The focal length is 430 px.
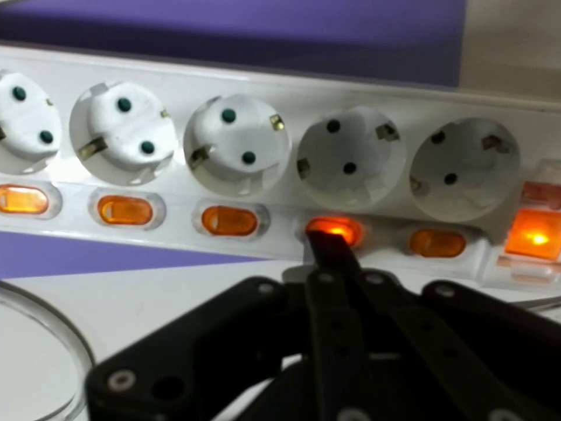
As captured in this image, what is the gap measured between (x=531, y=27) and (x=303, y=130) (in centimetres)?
10.8

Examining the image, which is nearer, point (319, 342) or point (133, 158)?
point (319, 342)

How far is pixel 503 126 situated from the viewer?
0.520 ft

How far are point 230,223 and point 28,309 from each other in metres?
0.134

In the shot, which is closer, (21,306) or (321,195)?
(321,195)

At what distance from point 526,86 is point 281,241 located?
0.411 feet

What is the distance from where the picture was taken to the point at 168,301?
0.747 ft

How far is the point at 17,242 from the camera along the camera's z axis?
0.689 feet

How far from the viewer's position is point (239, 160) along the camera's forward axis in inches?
6.95

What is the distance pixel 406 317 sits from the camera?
0.103m

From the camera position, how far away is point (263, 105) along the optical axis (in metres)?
0.162

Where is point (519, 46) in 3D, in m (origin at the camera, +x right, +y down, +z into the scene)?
(0.099, -0.068, 0.187)

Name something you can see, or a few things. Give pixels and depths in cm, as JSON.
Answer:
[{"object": "unlit switch", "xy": [438, 242], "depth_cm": 17.7}, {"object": "white power strip", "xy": [177, 191], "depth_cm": 16.5}, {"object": "main switch", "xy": [539, 234], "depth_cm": 17.7}, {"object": "lit switch", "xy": [349, 229], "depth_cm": 17.4}]

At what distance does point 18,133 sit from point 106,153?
0.037m

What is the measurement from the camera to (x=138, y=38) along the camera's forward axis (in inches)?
6.93

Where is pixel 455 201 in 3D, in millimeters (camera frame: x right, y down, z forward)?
(71, -4, 180)

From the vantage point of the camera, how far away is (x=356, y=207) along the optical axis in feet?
0.559

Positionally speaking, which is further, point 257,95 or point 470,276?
point 470,276
